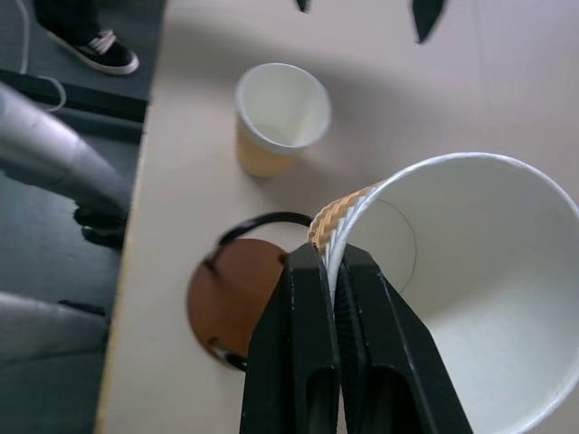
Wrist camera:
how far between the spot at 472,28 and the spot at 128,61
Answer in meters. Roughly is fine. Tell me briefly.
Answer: Roughly 1.03 meters.
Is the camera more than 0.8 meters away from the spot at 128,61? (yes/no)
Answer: yes
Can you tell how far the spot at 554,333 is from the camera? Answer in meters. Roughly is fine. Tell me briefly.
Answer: Around 0.10 meters.
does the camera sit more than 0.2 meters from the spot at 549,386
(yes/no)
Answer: no
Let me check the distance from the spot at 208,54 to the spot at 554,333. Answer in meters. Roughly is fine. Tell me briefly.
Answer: It's about 0.36 meters.
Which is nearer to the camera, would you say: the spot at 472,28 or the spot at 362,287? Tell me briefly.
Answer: the spot at 362,287
